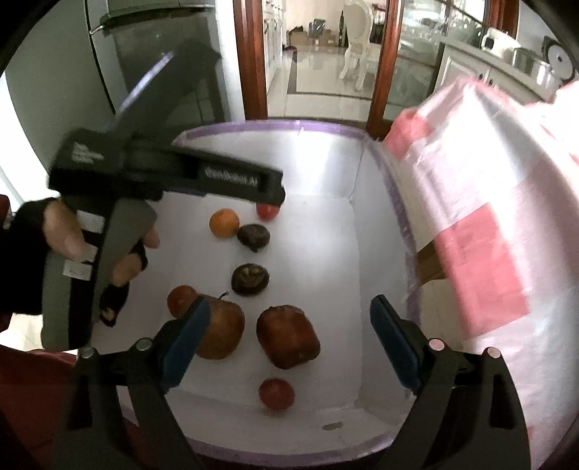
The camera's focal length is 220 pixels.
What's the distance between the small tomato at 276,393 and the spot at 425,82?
160 cm
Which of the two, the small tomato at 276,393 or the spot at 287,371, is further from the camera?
The spot at 287,371
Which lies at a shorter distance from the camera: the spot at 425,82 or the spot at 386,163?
The spot at 386,163
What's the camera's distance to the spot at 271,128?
26 cm
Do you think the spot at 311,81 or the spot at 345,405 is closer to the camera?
The spot at 345,405
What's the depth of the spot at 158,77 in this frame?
8 cm
